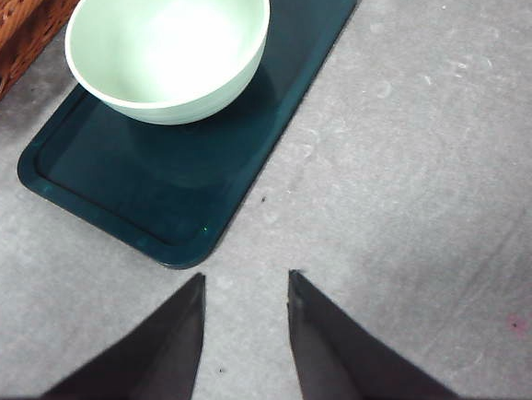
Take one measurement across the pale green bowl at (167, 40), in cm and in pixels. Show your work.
Actual size ≈ 12.8 cm
Opposite edges: (65, 45), (263, 45)
Apparent size = 263 - 65 = 198 px
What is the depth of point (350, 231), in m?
0.26
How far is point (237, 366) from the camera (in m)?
0.24
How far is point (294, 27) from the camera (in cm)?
32.8
